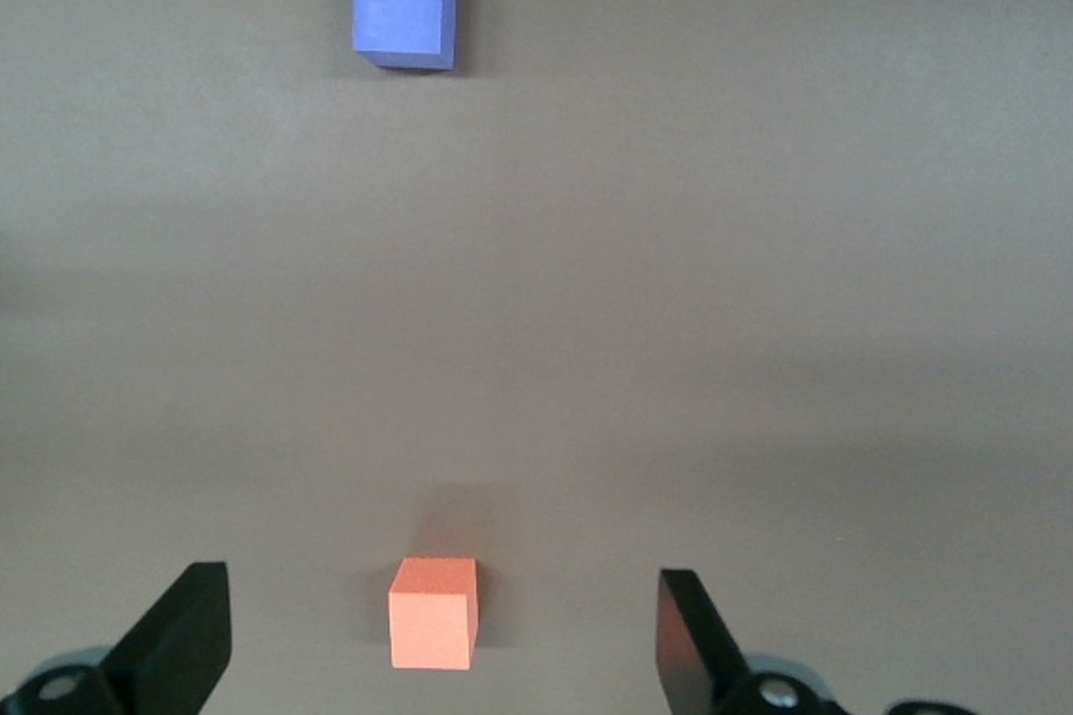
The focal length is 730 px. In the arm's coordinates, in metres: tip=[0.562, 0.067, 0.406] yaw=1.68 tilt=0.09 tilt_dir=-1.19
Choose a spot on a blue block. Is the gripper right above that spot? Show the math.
Blue block: at (403, 27)
Where the gripper would land: (524, 320)
Offset right in the picture: about -0.074 m
Offset up in the picture: about 0.206 m
Picture right, in the arm's axes = (cos(yaw), sin(yaw)) = (cos(1.68), sin(1.68)) = (-0.109, 0.994)
Picture up, in the arm's axes = (-sin(yaw), cos(yaw)) = (-0.994, -0.109)
Move = offset right * picture right + offset up * picture up = -0.074 * (-0.109, 0.994) + 0.206 * (-0.994, -0.109) = (-0.197, -0.096) m
Target = tip + move = (0.562, 0.067) + (-0.197, -0.096) = (0.365, -0.029) m
Distance to move = sqrt((-0.197)^2 + (-0.096)^2) = 0.219 m
Lined up (within 0.02 m)? 0.219 >= 0.02, so no
